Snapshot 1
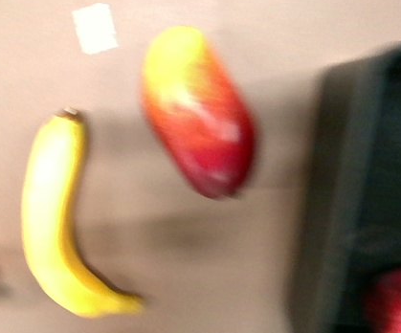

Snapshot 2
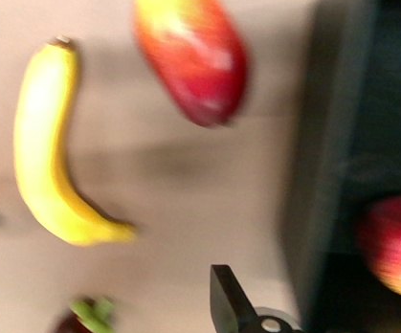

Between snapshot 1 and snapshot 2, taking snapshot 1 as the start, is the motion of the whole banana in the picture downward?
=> no
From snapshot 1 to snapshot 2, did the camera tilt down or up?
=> down
